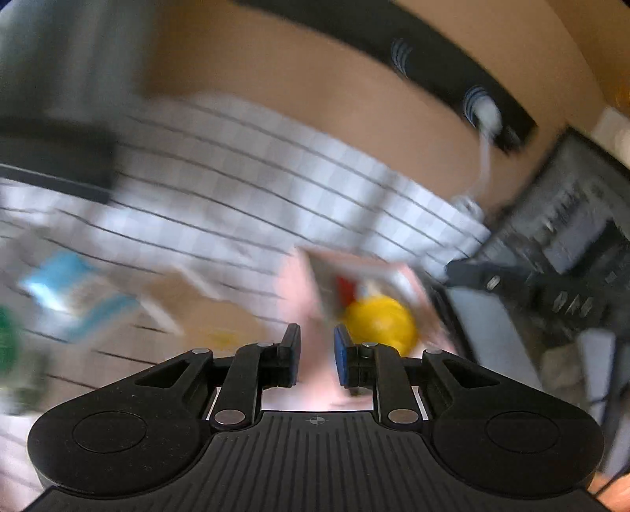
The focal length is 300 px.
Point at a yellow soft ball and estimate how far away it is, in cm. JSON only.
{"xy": [380, 325], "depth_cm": 30.4}
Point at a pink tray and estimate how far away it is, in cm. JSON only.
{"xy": [410, 284], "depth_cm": 43.7}
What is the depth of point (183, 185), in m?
0.324
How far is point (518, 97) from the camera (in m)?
0.323
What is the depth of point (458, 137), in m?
0.381
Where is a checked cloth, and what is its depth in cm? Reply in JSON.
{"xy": [244, 173], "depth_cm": 35.6}
